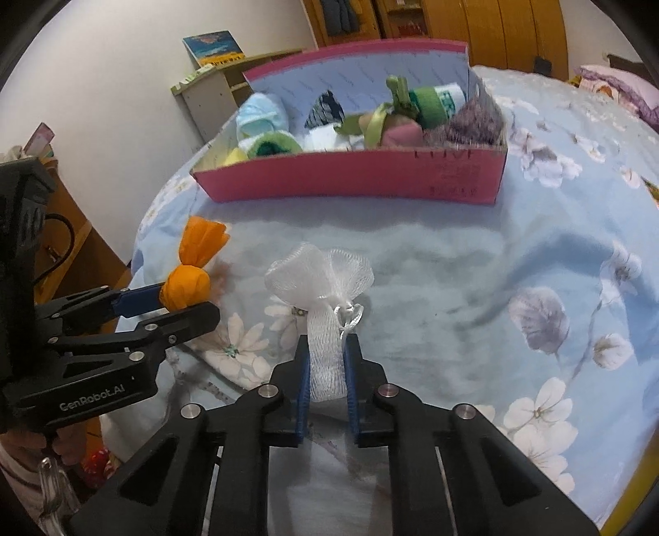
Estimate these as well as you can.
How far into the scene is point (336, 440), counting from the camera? 10.5 cm
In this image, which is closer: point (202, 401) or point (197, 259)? point (202, 401)
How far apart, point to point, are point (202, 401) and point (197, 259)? 9.2 cm
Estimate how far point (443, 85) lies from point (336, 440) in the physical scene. 33.5 cm
